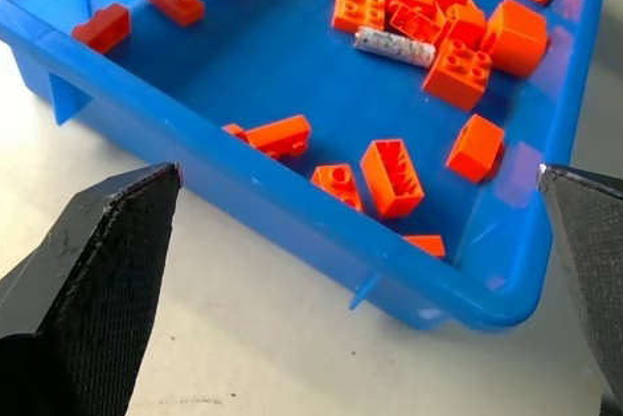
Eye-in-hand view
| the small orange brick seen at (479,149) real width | 2.2 cm. |
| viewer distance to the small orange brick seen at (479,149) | 25.3 cm. |
